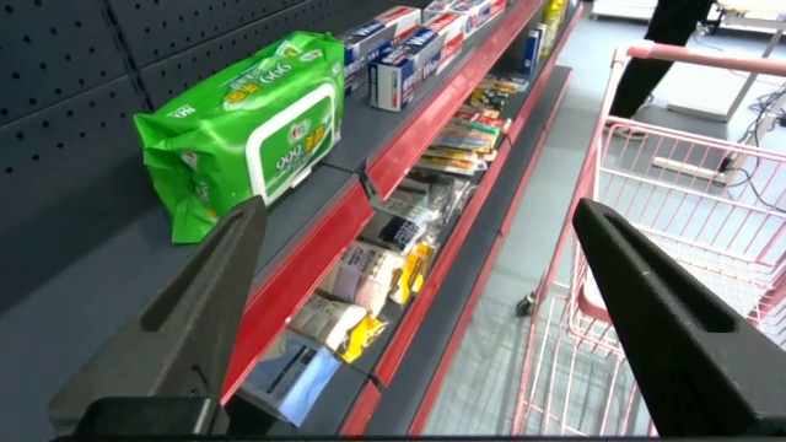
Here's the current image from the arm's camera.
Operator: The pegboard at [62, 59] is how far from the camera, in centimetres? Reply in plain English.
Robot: Measured from the camera, the pegboard at [62, 59] is 44.2 cm away.
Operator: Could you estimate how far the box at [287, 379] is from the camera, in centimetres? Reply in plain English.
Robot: The box at [287, 379] appears at a camera distance of 64.3 cm.
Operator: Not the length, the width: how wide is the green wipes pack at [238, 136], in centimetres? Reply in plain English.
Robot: To grasp the green wipes pack at [238, 136], the gripper must open about 11.2 cm.
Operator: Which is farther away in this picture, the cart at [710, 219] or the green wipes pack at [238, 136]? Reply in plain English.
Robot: For the cart at [710, 219] versus the green wipes pack at [238, 136], the deeper object is the cart.
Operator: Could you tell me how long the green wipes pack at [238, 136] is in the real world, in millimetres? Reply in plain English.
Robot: Measured end to end, the green wipes pack at [238, 136] is approximately 188 mm.
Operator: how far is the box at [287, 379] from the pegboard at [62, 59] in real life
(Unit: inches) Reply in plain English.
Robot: distance from the pegboard at [62, 59] to the box at [287, 379] is roughly 19.9 in
